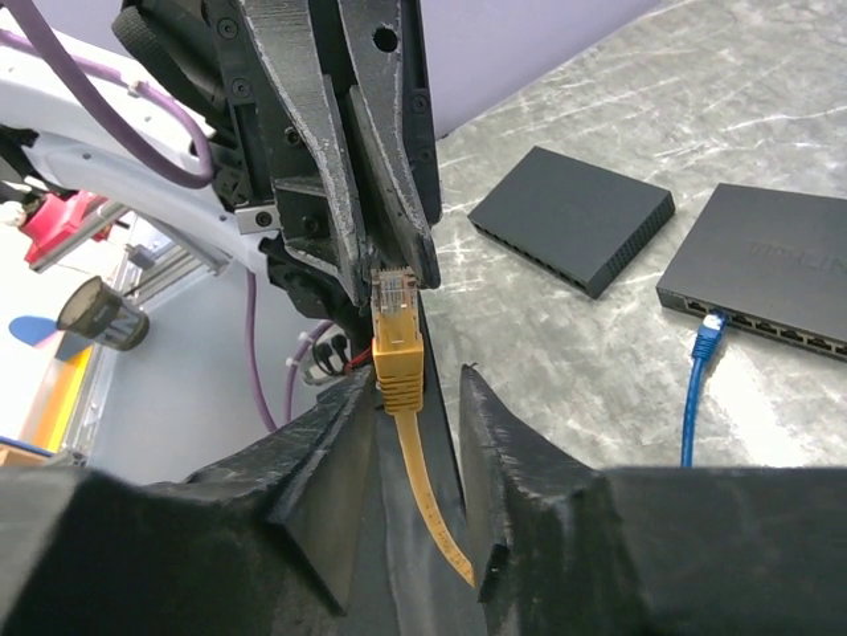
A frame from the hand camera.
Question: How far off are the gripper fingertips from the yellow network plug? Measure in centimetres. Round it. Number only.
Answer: 2

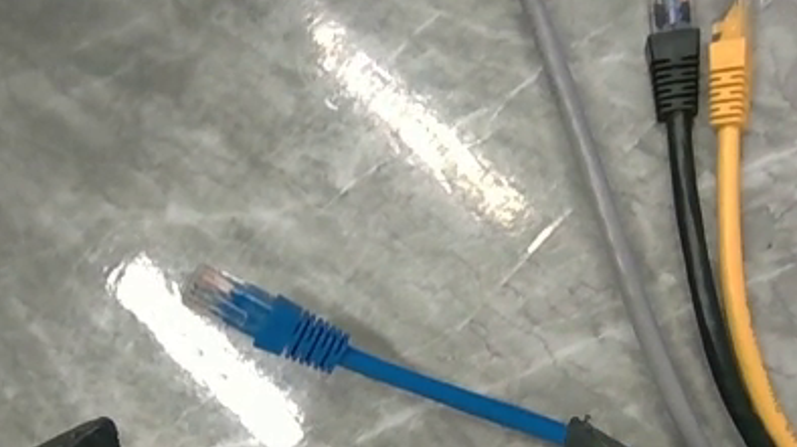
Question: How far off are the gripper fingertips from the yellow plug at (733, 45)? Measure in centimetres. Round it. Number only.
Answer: 15

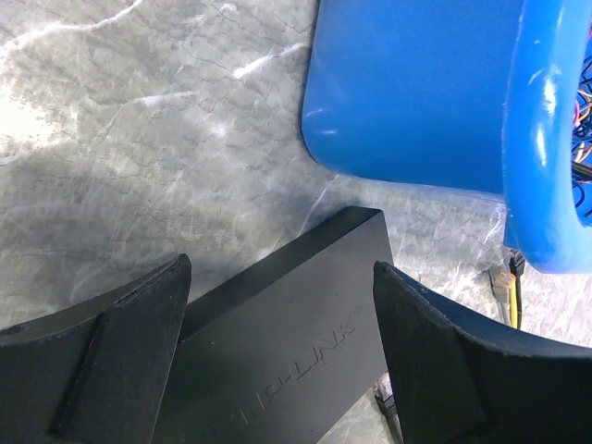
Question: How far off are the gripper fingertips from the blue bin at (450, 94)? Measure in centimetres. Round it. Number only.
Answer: 9

